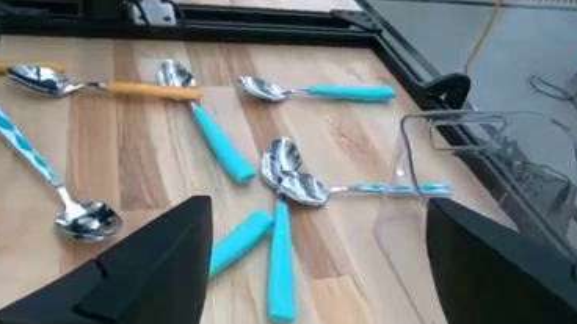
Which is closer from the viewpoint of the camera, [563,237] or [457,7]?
[563,237]

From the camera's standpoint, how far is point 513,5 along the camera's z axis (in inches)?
147.23

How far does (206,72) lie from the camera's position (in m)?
0.593

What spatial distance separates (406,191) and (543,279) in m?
0.427

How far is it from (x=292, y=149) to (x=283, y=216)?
88 mm

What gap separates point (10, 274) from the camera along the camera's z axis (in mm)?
342

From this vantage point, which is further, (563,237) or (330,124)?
(330,124)

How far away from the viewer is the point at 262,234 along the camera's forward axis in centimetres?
40.6

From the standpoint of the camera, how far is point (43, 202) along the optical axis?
39.5 centimetres

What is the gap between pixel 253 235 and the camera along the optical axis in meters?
0.399

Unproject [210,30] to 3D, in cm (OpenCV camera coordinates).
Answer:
(-10.1, -17.1, 64.6)

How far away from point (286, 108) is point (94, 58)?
0.743 ft

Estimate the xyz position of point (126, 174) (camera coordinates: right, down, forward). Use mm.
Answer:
(-141, 11, 438)

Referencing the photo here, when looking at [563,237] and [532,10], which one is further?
[532,10]

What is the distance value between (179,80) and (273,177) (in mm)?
172

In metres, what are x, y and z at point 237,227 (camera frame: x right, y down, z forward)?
(-0.041, 0.052, 0.405)

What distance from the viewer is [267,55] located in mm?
652

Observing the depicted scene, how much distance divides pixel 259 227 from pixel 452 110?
32.2 cm

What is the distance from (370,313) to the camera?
1.253ft

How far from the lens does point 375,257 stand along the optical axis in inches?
16.71

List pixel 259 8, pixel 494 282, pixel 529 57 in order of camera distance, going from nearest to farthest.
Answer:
pixel 494 282, pixel 259 8, pixel 529 57

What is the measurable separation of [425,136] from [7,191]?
1.390 feet

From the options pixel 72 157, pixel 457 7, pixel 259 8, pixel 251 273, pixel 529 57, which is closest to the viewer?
pixel 251 273
